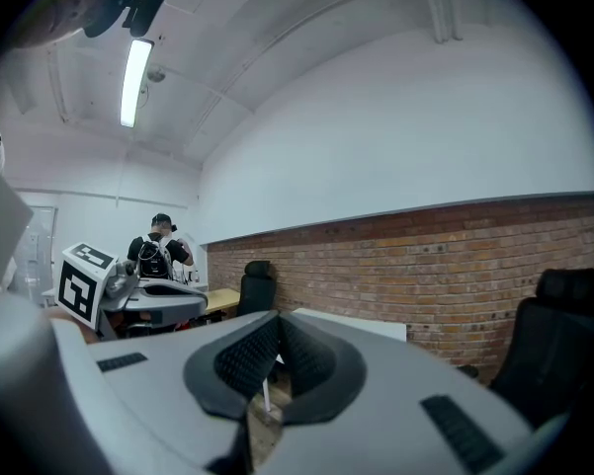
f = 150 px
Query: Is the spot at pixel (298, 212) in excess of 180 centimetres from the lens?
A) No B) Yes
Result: A) No
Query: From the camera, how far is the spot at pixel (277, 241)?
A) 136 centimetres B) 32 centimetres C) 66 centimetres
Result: A) 136 centimetres
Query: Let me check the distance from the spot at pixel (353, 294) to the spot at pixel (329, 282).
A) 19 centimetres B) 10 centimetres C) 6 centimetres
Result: A) 19 centimetres
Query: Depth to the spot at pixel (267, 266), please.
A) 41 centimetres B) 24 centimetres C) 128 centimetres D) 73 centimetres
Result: C) 128 centimetres
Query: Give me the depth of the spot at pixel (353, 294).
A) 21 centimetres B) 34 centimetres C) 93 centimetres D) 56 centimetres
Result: C) 93 centimetres
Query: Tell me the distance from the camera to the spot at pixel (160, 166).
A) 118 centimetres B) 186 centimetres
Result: B) 186 centimetres
